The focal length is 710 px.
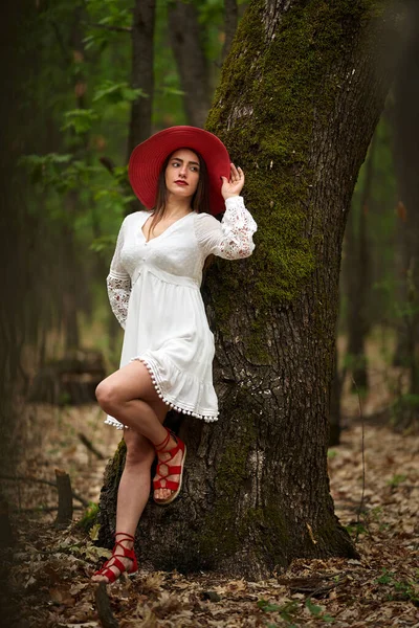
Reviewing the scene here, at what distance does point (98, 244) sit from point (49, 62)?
16.1ft

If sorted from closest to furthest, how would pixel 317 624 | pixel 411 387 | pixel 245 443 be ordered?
pixel 317 624
pixel 245 443
pixel 411 387

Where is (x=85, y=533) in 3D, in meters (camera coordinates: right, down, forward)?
(-0.84, 1.48, 4.78)

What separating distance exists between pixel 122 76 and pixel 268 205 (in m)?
7.35

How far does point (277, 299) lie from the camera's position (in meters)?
4.34

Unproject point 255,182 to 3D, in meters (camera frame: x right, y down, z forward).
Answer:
(0.28, -0.82, 4.41)

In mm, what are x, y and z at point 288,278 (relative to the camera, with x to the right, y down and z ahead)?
(487, -216, 4359)

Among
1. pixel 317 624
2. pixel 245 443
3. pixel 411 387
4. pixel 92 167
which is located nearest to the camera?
pixel 317 624

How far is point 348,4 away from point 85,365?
814 centimetres

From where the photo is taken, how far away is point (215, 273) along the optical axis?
445 cm

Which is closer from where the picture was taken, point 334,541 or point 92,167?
point 334,541

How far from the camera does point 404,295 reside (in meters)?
11.2

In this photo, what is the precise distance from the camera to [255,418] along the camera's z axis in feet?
14.1

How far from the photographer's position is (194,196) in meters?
4.47

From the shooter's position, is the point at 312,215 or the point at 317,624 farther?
the point at 312,215

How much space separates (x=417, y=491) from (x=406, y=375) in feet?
19.2

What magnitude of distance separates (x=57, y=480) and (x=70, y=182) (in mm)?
3207

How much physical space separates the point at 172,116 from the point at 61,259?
5838 millimetres

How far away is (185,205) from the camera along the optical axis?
175 inches

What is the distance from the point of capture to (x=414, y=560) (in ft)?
15.3

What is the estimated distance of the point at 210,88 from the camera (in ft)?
36.3

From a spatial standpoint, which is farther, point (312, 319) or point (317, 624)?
point (312, 319)

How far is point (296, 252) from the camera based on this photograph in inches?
173
